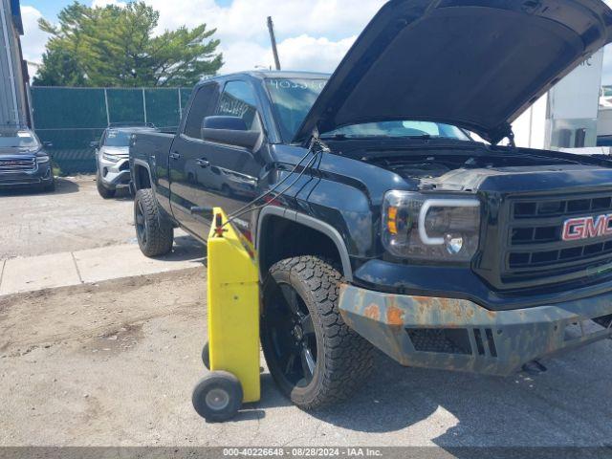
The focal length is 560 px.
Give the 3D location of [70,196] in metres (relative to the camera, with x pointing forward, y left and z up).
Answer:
(12.95, 5.44, 0.76)

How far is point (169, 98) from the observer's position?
789 inches

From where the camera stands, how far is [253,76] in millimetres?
4066

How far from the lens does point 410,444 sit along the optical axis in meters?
2.87

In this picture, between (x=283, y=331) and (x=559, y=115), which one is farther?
(x=559, y=115)

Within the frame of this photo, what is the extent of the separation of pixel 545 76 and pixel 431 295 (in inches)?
86.1

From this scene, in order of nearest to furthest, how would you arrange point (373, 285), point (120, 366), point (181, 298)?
point (373, 285)
point (120, 366)
point (181, 298)

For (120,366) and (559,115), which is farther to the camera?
(559,115)

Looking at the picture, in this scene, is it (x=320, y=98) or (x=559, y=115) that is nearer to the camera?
(x=320, y=98)

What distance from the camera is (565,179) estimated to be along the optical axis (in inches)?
103

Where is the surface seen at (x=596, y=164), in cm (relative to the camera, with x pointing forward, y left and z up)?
(336, -174, 39)

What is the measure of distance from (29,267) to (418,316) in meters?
5.42

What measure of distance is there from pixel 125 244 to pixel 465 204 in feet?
19.5

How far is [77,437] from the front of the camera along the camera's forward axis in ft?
9.76

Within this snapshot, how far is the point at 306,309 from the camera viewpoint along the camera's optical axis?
10.3 feet

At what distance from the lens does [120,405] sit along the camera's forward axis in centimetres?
330

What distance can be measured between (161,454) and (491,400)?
1888 mm

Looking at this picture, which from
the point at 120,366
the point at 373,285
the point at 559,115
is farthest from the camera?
the point at 559,115

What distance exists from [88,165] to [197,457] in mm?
17032

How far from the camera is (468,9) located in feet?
9.81

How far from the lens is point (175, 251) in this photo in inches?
275

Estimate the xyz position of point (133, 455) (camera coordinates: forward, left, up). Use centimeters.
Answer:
(279, 86, -113)

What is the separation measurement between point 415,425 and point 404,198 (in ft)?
4.43
